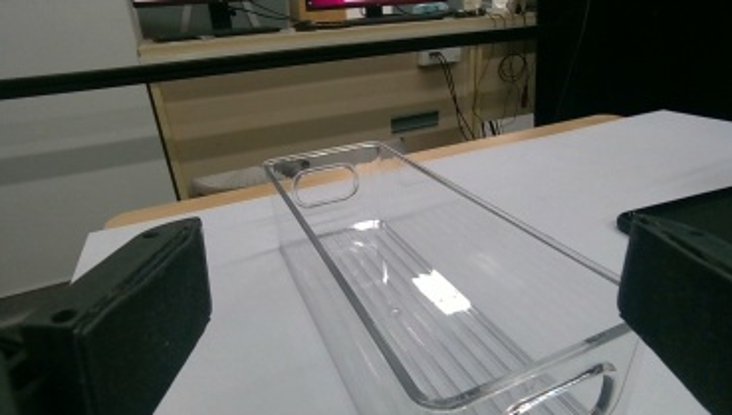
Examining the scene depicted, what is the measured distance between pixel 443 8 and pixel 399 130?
629 millimetres

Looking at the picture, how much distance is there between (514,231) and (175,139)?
1389 mm

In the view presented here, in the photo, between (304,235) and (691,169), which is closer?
(304,235)

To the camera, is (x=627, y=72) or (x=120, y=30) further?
(x=627, y=72)

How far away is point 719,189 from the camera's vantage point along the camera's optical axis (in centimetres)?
38.1

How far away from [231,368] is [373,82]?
4.783 feet

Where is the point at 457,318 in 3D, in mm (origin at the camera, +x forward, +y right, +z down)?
(263, 56, 68)

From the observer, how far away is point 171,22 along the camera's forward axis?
1914mm

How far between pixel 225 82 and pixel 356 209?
3.858 ft

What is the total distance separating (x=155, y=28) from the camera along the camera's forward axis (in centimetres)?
190.1

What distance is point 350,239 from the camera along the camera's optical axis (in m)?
0.363

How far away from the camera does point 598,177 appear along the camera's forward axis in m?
0.449

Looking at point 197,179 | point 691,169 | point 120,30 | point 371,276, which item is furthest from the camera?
point 197,179

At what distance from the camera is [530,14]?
174.8 cm

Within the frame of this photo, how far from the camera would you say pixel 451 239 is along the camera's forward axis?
0.911ft

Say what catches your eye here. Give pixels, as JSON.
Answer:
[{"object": "clear tray", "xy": [423, 296]}]

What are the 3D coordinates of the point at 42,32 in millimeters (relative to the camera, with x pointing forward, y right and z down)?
(1123, -849, -458)

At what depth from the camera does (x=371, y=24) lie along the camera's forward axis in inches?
67.02
